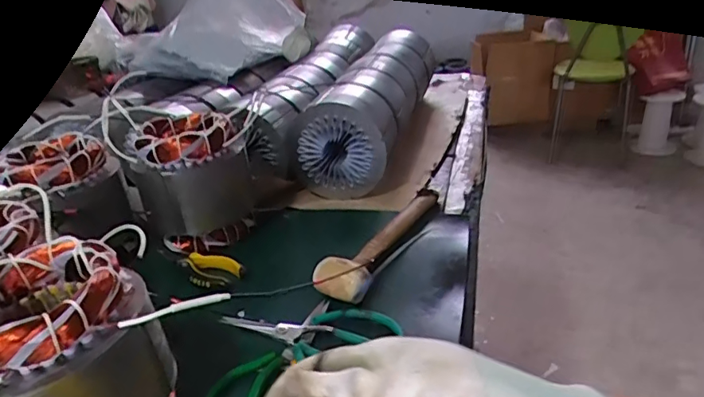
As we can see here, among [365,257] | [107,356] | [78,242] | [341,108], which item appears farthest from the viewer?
[341,108]

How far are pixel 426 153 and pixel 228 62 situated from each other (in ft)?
1.52

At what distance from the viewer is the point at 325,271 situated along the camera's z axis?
584 mm

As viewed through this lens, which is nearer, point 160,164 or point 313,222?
point 160,164

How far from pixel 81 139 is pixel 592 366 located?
1.44 metres

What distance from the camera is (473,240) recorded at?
70.5 centimetres

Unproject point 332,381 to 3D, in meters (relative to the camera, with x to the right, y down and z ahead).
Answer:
(-0.008, 0.074, 0.209)

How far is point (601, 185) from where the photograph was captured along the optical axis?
230.4 centimetres

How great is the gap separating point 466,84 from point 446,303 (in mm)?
962

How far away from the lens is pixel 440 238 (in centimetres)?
67.9

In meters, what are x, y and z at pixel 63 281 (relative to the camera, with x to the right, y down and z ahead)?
(-0.248, 0.071, 0.442)

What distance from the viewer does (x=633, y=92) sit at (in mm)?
1953

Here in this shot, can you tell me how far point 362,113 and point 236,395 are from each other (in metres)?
0.44

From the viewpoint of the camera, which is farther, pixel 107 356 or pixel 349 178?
pixel 349 178

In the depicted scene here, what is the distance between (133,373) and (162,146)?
0.33 meters

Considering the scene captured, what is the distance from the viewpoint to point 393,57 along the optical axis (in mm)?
1090

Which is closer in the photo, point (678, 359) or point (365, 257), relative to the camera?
point (365, 257)

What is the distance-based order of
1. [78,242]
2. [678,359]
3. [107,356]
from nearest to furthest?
1. [107,356]
2. [78,242]
3. [678,359]

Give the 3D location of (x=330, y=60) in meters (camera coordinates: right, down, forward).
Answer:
(-0.050, -0.317, 1.182)

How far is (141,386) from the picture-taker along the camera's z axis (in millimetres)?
415

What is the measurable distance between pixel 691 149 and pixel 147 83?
7.068 ft

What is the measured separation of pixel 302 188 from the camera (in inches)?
33.42

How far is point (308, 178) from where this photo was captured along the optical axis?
2.744 ft
